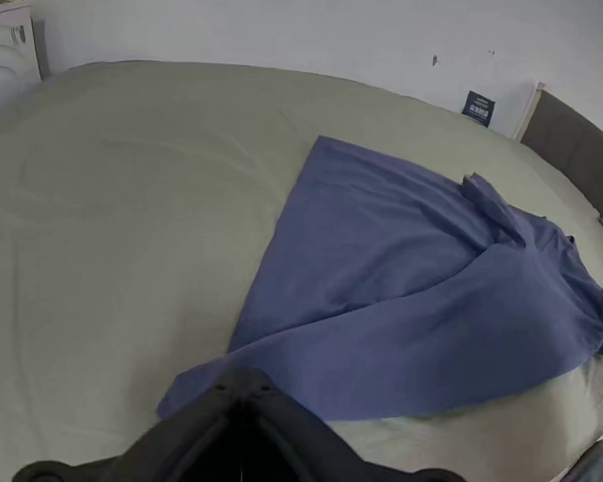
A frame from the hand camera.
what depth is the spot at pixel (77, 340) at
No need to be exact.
Maybe 15cm.
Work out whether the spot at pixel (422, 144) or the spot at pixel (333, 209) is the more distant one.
The spot at pixel (422, 144) is further away.
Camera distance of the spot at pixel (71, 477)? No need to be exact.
The spot at pixel (71, 477) sits about 4cm away.
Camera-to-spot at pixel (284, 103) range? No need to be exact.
The depth is 55cm.
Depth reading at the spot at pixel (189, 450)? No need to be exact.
Looks like 6cm.
